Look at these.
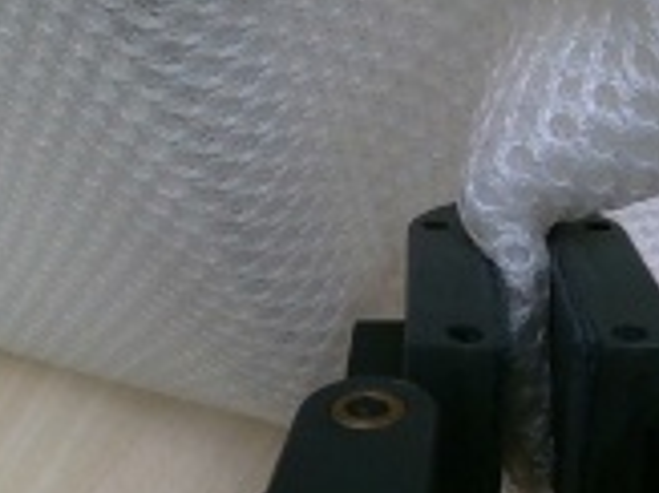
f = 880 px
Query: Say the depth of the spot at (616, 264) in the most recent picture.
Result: 89 mm
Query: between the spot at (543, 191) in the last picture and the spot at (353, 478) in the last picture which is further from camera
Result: the spot at (543, 191) in the last picture
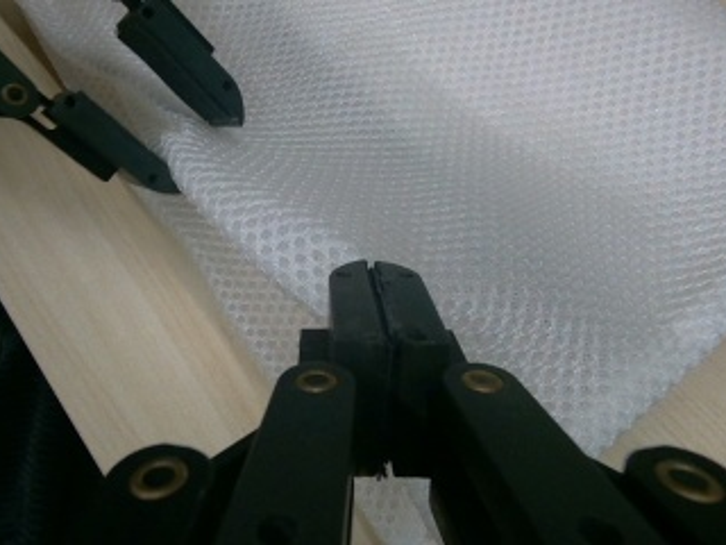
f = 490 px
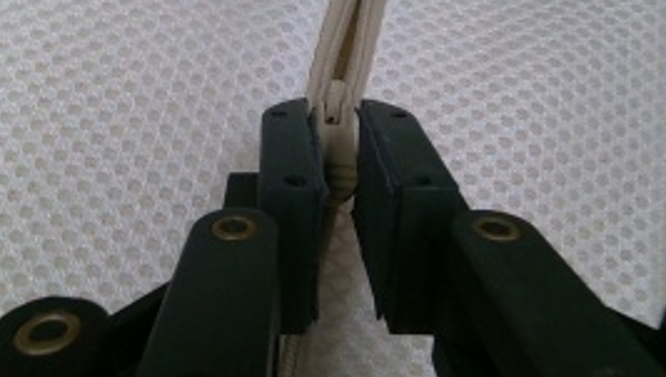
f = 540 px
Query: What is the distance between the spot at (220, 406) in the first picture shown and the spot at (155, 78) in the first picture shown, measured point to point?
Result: 82 mm
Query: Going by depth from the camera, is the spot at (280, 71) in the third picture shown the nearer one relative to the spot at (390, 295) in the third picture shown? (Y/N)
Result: N
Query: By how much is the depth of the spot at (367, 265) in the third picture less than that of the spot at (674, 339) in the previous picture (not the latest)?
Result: 48 mm
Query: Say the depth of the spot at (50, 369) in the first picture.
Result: 199 mm
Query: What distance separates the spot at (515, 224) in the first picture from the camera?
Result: 96 mm
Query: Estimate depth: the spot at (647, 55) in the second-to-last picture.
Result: 179 mm
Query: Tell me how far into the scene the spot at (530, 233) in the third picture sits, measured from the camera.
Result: 72 mm
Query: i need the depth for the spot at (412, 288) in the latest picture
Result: 81 mm
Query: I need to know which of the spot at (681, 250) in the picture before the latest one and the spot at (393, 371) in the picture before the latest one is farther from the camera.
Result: the spot at (681, 250) in the picture before the latest one
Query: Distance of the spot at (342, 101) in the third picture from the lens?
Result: 117 mm
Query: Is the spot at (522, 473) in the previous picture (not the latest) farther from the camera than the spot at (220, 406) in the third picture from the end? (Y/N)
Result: N
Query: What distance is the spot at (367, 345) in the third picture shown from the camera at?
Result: 114 mm
